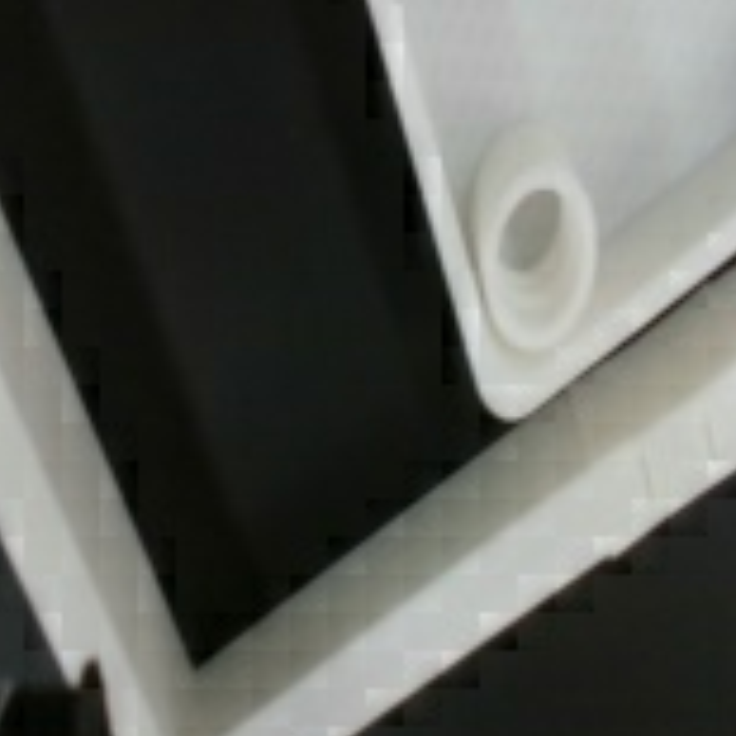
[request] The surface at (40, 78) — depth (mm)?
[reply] approx. 230 mm
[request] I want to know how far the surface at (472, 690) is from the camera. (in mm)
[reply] approx. 294 mm
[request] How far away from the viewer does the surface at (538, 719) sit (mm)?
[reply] approx. 298 mm
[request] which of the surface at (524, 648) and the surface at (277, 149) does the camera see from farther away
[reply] the surface at (524, 648)
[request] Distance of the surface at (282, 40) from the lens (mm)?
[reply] approx. 229 mm
